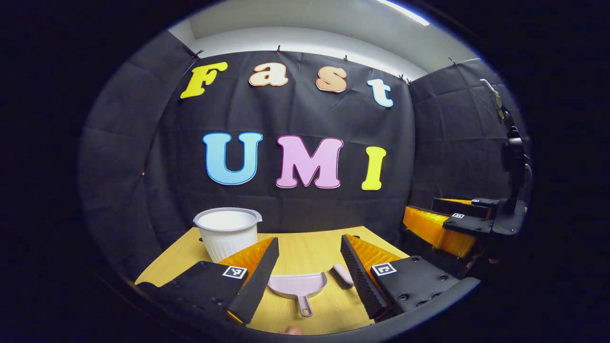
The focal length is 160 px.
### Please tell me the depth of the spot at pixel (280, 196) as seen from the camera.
53.8 centimetres

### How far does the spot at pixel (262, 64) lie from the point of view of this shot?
46.2 centimetres

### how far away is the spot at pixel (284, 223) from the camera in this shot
54.5 centimetres

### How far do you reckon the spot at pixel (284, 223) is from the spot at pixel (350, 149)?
40.8 centimetres

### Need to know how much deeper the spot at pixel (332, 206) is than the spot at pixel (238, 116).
8.7 centimetres

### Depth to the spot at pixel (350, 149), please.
56.6 centimetres

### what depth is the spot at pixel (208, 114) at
45.4 centimetres

